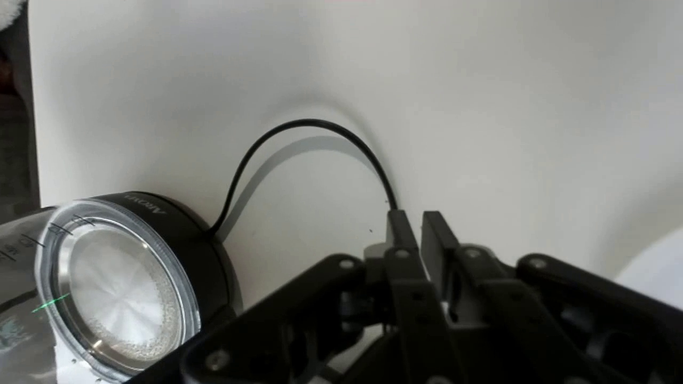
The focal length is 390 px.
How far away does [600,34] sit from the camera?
19.5 cm

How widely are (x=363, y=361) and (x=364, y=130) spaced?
179 mm

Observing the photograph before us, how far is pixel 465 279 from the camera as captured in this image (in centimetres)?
11.6

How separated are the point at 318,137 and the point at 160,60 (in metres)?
0.136

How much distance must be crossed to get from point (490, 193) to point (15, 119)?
3.354 feet

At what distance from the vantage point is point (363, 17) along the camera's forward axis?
231 mm

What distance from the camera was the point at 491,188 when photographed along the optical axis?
23.0 cm

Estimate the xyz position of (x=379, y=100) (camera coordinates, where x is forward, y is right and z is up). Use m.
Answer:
(0.240, 0.022, 0.057)

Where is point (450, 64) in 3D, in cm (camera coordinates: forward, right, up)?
(22.1, 6.0, 7.3)

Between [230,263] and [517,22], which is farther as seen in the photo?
[230,263]

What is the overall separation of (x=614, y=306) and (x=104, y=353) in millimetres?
345

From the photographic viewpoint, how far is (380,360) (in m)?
0.086

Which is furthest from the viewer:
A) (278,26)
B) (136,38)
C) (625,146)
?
(136,38)

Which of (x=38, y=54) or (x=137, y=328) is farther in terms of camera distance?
(x=38, y=54)

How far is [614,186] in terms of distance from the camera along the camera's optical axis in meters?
0.209

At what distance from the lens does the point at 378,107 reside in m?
0.241

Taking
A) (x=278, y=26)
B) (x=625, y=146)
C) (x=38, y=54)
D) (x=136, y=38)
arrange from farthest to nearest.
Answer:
(x=38, y=54)
(x=136, y=38)
(x=278, y=26)
(x=625, y=146)

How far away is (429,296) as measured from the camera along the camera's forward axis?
98 mm

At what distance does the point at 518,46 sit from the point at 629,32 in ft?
0.162

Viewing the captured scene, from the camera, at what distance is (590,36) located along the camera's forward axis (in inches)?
7.73

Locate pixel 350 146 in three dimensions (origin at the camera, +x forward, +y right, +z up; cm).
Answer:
(25.4, 0.4, 3.1)

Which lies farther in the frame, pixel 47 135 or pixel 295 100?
pixel 47 135

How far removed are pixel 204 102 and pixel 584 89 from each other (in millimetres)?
239
